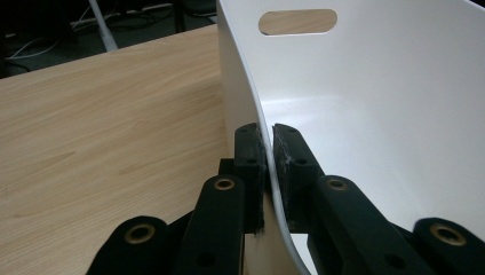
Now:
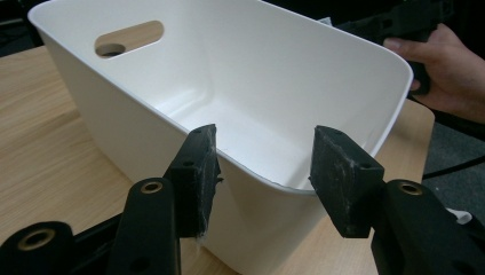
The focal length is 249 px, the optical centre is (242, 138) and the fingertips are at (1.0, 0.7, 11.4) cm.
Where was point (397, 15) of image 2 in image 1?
out of view
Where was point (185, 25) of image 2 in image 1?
[360, 18]
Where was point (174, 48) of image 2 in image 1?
[336, 42]
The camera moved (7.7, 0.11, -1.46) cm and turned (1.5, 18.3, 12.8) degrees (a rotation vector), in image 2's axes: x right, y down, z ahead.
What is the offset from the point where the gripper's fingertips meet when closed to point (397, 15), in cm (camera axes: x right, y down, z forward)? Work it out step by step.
In image 1: out of view, so can't triangulate
Estimated depth ~ 26.0 cm
Right of the camera ~ 16.4 cm
Down from the camera ~ -12.9 cm
Offset = (right, down, depth) - fingertips = (16.4, -12.9, 26.0) - (1.0, 0.7, 11.4) = (15.4, -13.6, 14.6) cm
Is that point where the fingertips would close? no
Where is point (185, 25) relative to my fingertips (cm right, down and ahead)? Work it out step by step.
In image 1: (360, 18)
Lens distortion: small
Corrected for the turn = (360, 18) rotated by (-1.5, -18.3, -12.8) degrees = (247, 22)
Shift in x = 247 - 185 = 62 px
Pixels from centre = 247 - 242 = 5 px
Depth = (focal length * move right - pixels from centre * move ahead) / shift = (249 * 7.7 - 5 * (-1.46)) / 62 = (1917.3 - (-7.3)) / 62 = 1924.6 / 62 = 31.0 cm
Right of the camera = (x - centre x) * depth / focal length = (185 - 242) * 31.0 / 249 = -7.1 cm
Down from the camera = (y - centre y) * depth / focal length = (25 - 138) * 31.0 / 249 = -14.1 cm
Offset = (right, down, depth) - fingertips = (-7.1, -14.1, 31.0) - (1.0, 0.7, 11.4) = (-8.1, -14.8, 19.6) cm
Is that point where the fingertips would close? no
